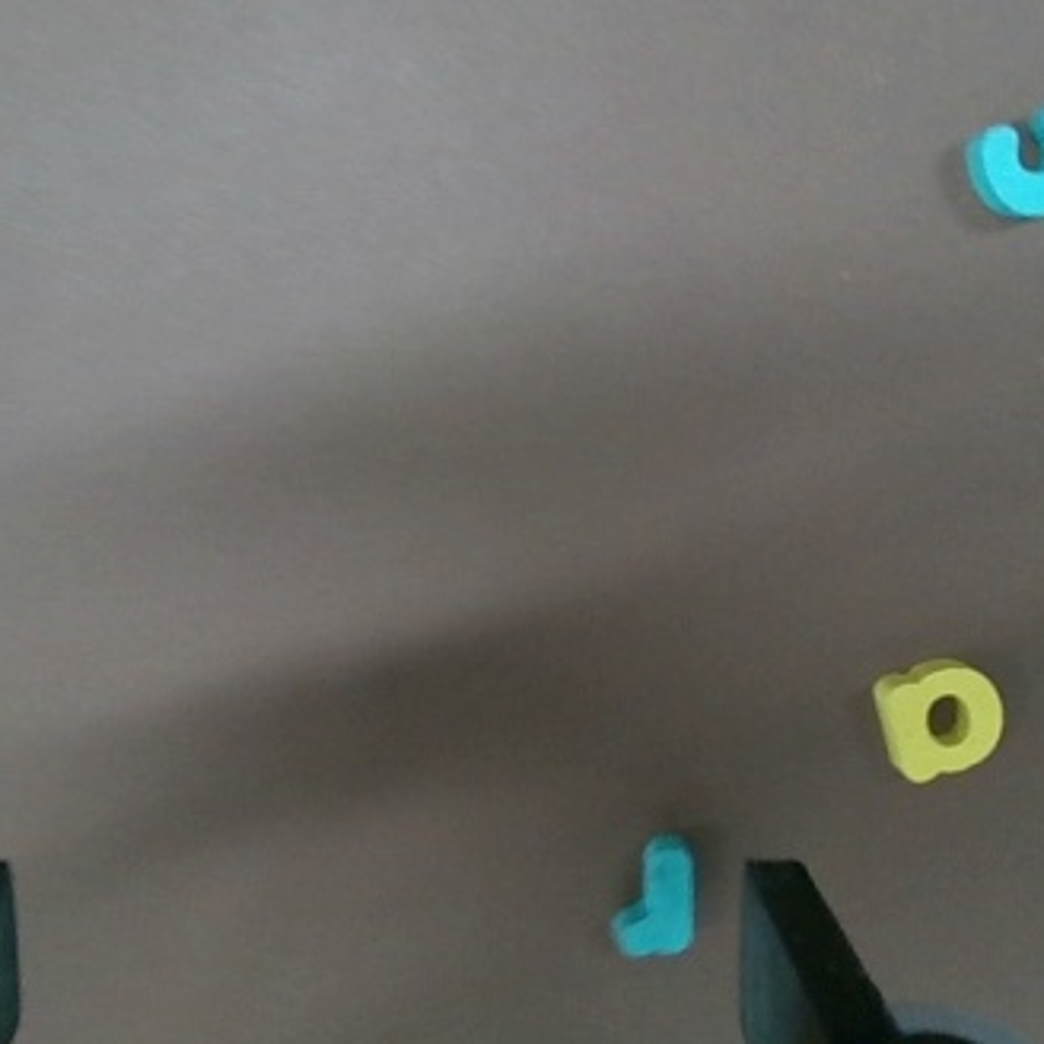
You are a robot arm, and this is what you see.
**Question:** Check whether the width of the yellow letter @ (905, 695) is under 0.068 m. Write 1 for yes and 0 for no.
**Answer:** 1

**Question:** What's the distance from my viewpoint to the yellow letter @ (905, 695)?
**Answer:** approximately 27.5 cm

